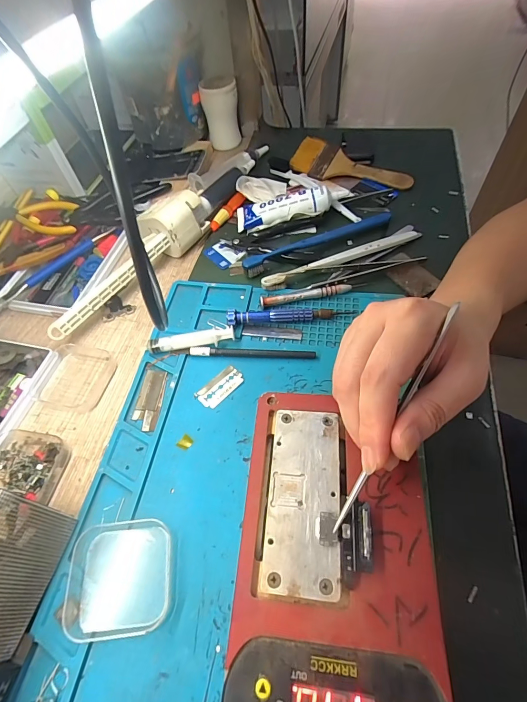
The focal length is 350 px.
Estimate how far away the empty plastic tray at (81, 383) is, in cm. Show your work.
Edge pixels: (92, 348), (65, 411)
Physical size across the view ≈ 6.5 cm
Size in pixels = √((92 − 65)² + (411 − 348)²) = 69 px
Distance = focal length × physical size ÷ size in pixels = 350 × 6.5 ÷ 69 = 33.0 cm
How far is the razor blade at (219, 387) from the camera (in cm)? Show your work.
Edge pixels: (201, 404), (240, 372)
Physical size across the view ≈ 4.5 cm
Size in pixels = √((240 − 201)² + (404 − 372)²) = 50 px
Distance = focal length × physical size ÷ size in pixels = 350 × 4.5 ÷ 50 = 31.5 cm
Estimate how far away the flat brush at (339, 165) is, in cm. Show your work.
Edge pixels: (295, 150), (411, 187)
Physical size across the view ≈ 16.4 cm
Size in pixels = √((411 − 295)² + (187 − 150)²) = 122 px
Distance = focal length × physical size ÷ size in pixels = 350 × 16.4 ÷ 122 = 47.0 cm
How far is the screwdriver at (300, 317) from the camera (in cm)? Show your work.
Edge pixels: (226, 319), (357, 312)
Physical size across the view ≈ 12.8 cm
Size in pixels = √((357 − 226)² + (319 − 312)²) = 131 px
Distance = focal length × physical size ÷ size in pixels = 350 × 12.8 ÷ 131 = 34.2 cm
